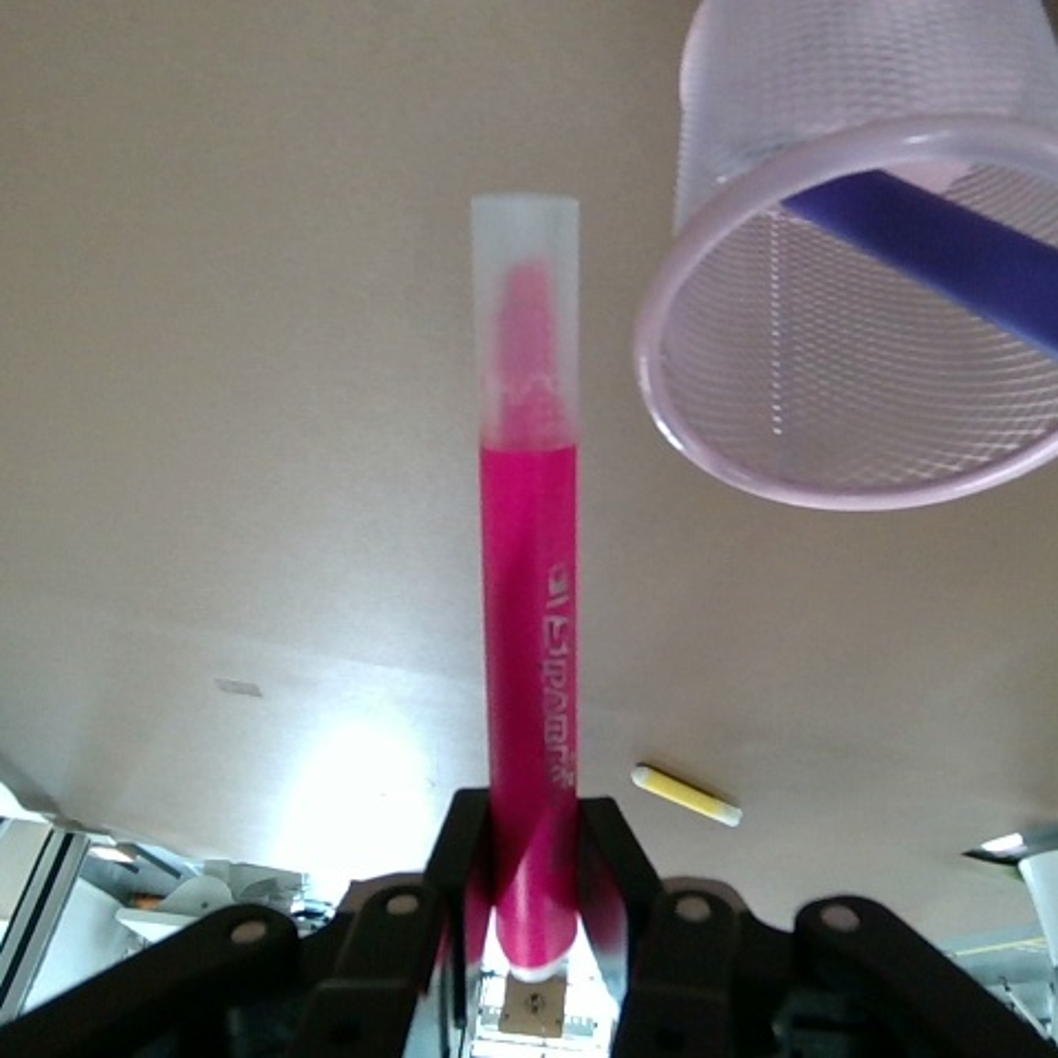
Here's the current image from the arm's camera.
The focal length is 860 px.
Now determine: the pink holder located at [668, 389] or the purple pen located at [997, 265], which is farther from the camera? The pink holder
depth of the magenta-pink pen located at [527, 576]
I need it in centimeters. Around 12.8 cm
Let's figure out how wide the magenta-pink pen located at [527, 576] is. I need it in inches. Around 0.6 in
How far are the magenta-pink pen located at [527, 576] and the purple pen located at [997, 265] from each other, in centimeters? Around 8.7 cm
